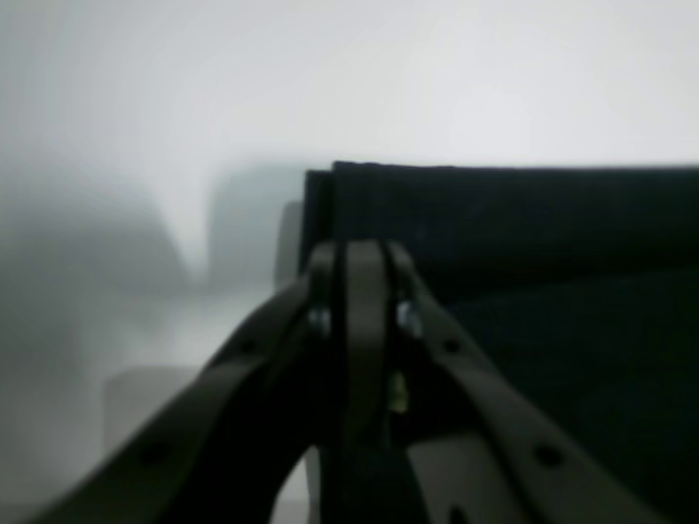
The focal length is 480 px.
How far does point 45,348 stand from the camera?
0.651 ft

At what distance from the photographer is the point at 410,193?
0.568ft

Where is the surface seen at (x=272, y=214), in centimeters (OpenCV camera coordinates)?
(-3.0, -1.8, 18.9)

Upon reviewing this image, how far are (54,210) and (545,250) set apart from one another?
0.189 meters

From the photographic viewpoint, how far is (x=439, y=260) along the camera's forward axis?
16.5 cm

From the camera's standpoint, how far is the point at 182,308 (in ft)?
0.633

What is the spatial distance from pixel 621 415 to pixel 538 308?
4.9 centimetres

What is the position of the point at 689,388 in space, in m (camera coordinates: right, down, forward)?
(0.120, 0.045, 0.167)

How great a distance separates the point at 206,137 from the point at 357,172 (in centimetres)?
6.1

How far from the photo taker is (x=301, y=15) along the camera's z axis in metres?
0.184

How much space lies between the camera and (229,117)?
189 millimetres

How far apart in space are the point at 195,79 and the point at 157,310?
0.092 metres

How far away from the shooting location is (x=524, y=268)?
166mm

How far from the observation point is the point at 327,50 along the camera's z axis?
7.25 inches

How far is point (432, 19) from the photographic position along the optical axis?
181 millimetres

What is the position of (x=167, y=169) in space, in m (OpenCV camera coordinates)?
(-0.072, -0.036, 0.192)

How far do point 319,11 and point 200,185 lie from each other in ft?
0.262

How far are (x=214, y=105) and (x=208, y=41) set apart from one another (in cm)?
2.4
